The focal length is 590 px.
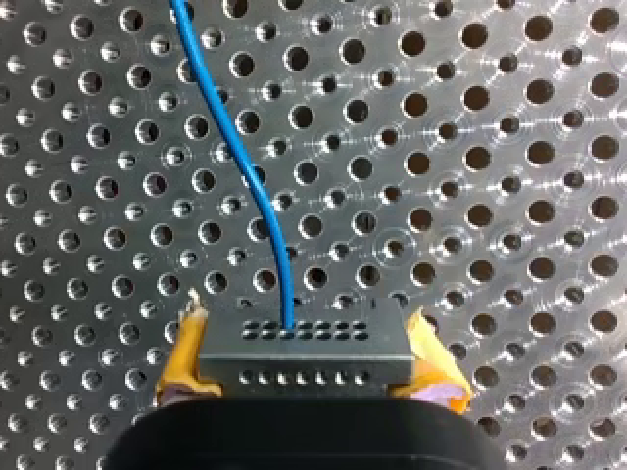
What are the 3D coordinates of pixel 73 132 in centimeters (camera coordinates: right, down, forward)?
(-9.4, -4.0, 23.0)

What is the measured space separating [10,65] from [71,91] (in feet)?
0.090

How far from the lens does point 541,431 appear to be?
0.224 meters

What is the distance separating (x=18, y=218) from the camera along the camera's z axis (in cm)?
24.0

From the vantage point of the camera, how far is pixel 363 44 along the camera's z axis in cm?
20.7

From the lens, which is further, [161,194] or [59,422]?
[59,422]

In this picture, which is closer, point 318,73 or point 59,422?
point 318,73

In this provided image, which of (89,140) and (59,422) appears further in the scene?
(59,422)

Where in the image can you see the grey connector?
[304, 347]

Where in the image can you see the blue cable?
(240, 147)

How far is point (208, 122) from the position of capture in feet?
0.724

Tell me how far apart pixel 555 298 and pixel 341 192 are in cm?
8.5

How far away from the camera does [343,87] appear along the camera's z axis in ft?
0.690

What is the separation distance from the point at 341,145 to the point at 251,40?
0.162 ft

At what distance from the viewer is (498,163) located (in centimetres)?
20.7

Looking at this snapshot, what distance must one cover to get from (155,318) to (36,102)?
0.097m

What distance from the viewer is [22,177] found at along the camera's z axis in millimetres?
237

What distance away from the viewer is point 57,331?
247 millimetres

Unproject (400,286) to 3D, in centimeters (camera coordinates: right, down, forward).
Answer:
(3.2, 1.9, 22.0)
